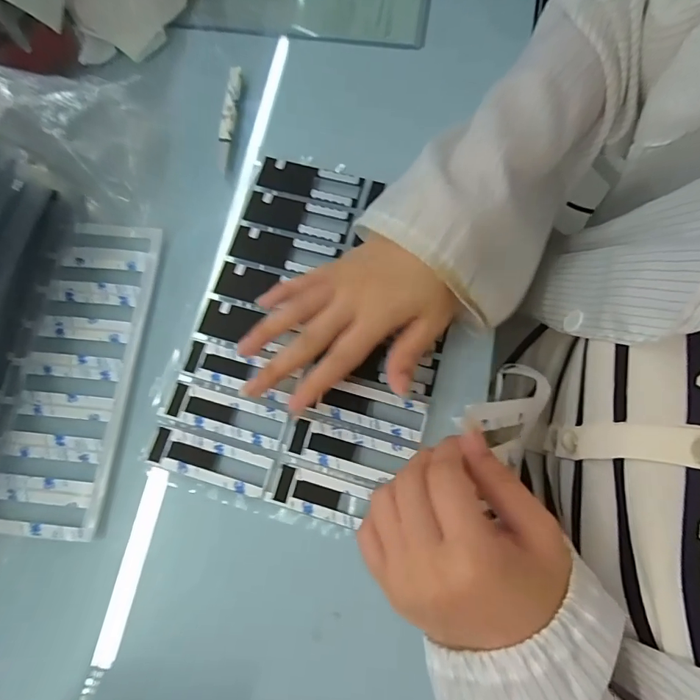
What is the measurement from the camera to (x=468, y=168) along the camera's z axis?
0.880 ft

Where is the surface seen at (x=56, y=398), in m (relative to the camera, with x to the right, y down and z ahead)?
(-0.211, 0.035, 0.307)

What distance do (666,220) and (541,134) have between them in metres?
0.095

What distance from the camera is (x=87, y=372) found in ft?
1.023

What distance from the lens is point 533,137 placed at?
0.280 m

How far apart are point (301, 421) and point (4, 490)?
0.684 feet

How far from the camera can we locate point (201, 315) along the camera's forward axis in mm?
321

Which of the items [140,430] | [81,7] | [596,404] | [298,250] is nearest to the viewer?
[596,404]

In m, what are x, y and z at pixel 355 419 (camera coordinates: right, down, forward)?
(0.004, 0.048, 0.296)

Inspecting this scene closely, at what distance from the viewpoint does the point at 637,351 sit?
246 mm

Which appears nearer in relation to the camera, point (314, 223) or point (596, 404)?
point (596, 404)

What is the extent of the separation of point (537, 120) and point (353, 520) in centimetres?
28.7

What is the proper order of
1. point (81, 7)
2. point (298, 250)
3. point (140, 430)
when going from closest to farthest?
point (140, 430) < point (298, 250) < point (81, 7)

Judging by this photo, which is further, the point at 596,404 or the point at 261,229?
the point at 261,229

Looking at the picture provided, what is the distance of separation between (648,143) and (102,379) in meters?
0.408

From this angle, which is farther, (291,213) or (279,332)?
(291,213)

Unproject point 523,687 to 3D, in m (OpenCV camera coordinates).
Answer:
(0.075, 0.145, 0.183)

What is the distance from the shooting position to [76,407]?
30.5cm

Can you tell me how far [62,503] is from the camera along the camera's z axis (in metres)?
0.289

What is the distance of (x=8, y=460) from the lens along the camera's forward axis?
29.8cm

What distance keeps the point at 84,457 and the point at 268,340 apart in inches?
6.11

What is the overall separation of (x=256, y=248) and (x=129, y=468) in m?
0.185

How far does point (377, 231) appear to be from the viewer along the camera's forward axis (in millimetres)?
287
